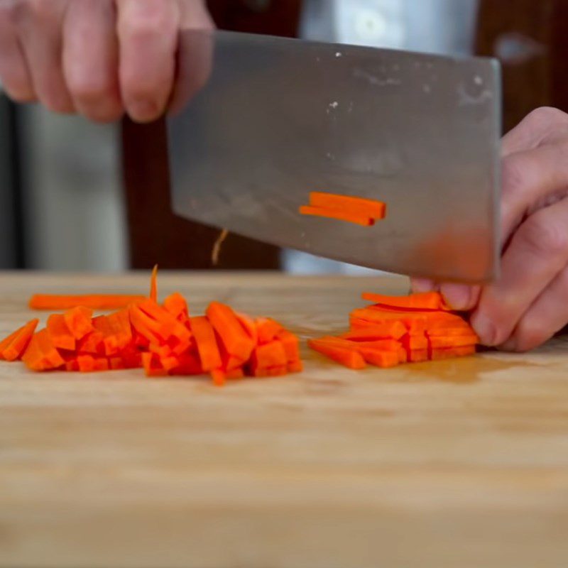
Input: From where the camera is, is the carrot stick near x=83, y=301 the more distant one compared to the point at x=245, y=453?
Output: yep
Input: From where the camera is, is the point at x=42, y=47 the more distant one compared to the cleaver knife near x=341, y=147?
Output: yep
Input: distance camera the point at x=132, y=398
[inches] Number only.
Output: 28.0
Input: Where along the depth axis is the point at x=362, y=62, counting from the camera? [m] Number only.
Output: 0.775
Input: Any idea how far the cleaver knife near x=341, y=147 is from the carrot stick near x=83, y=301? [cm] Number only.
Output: 21.4
